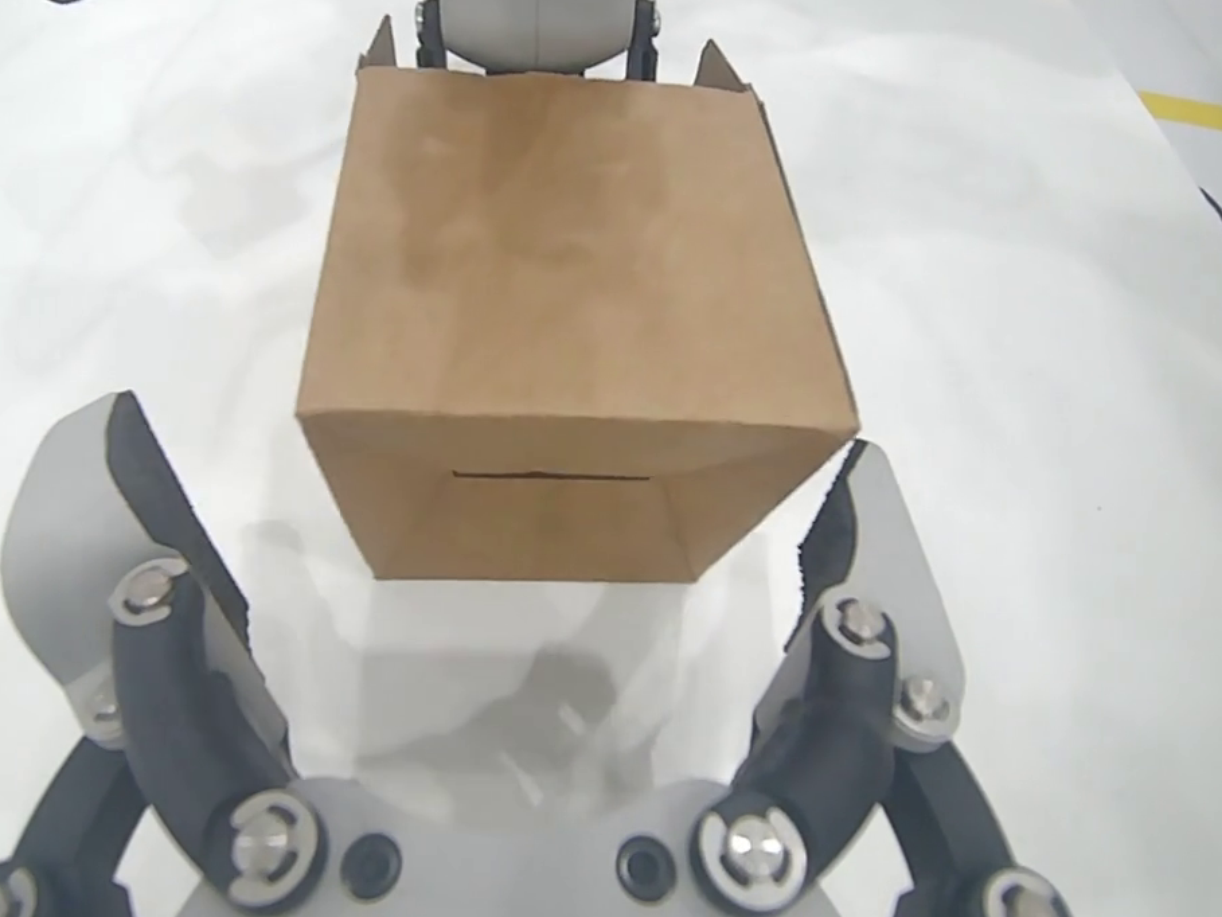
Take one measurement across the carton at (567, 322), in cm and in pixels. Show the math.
Physical size ≈ 8.2 cm
Endpoints: (309, 336), (825, 310)
Size in the image = √((825 − 309)² + (336 − 310)²) = 517 px
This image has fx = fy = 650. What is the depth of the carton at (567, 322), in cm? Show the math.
Depth = focal length × physical size / size in the image = 650 × 8.2 / 517 = 10.3 cm
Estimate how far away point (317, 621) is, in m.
0.150
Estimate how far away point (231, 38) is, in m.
0.265
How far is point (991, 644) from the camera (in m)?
0.158
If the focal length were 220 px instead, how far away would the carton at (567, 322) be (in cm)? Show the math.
Depth = focal length × physical size / size in the image = 220 × 8.2 / 517 = 3.5 cm
